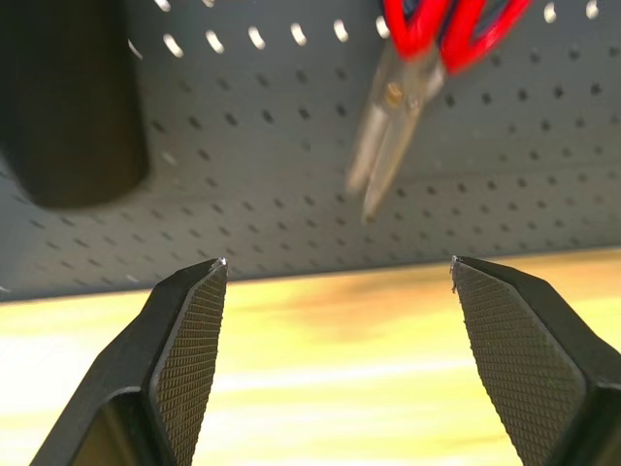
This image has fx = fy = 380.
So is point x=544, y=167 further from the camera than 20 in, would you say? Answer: nope
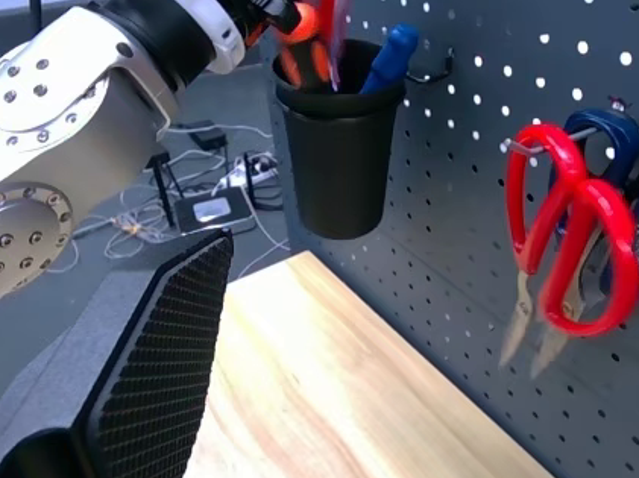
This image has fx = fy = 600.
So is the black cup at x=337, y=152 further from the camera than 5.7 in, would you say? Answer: yep
